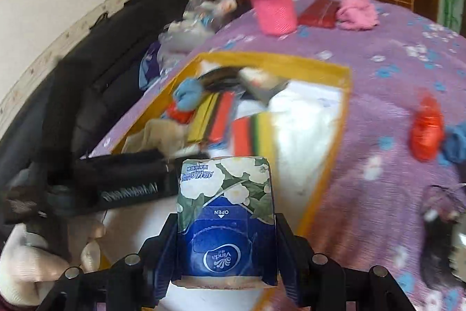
> With fake shallow focus locked on the nearest part of the scene, which of the blue Vinda tissue pack or the red pouch would look crisper?
the blue Vinda tissue pack
> If the box drawn around the red pouch is expanded until it covers the blue Vinda tissue pack too, which vertical edge of the box stays where it was, the left or right one?
right
> If you extend the line from the blue Vinda tissue pack through the red pouch beyond the red pouch, does it keep heading right or left horizontally?
right
